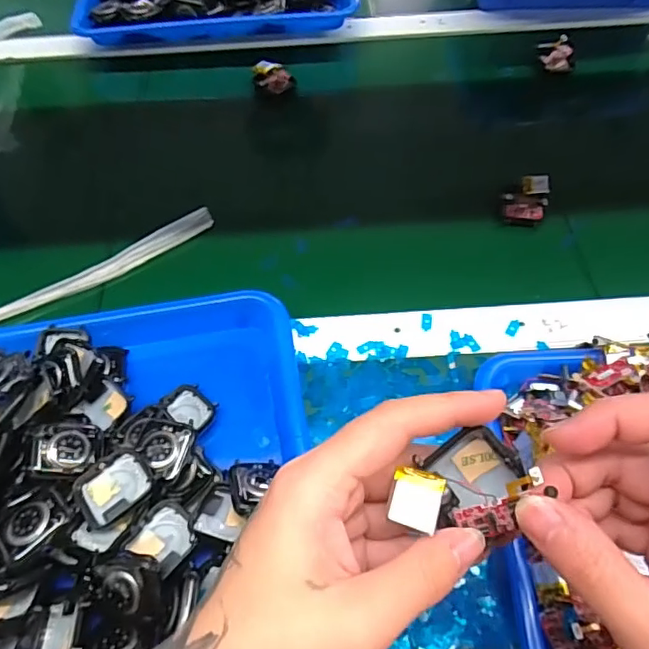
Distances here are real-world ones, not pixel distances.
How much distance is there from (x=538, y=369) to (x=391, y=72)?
19.42 inches

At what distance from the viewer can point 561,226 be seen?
482mm

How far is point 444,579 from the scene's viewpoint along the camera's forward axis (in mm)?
194

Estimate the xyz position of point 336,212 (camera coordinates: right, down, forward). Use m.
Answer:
(0.027, -0.246, 1.200)

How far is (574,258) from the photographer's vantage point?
46.4cm

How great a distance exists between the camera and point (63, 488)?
1.091 ft

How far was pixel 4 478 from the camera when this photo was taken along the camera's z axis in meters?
0.338

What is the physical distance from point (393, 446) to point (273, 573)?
0.059 meters

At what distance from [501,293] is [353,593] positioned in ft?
1.276

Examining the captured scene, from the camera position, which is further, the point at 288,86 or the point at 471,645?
the point at 288,86

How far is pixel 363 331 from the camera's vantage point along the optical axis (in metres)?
0.429

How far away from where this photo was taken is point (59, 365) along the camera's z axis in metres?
0.369

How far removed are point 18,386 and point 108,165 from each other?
2.606 meters

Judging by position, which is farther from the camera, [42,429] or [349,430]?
[42,429]

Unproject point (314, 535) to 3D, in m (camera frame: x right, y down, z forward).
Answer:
(-0.003, 0.070, 0.183)

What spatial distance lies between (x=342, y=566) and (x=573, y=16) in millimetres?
726

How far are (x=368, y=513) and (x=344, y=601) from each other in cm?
5.0

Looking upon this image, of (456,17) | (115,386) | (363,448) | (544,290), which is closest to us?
(363,448)

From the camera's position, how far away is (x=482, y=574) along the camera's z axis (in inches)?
13.23

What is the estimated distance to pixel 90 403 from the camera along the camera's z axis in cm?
38.5

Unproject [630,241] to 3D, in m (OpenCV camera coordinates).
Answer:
(0.315, -0.085, 0.561)

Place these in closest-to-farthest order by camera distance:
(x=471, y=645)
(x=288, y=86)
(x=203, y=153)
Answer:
1. (x=471, y=645)
2. (x=288, y=86)
3. (x=203, y=153)

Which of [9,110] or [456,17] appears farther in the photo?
[9,110]
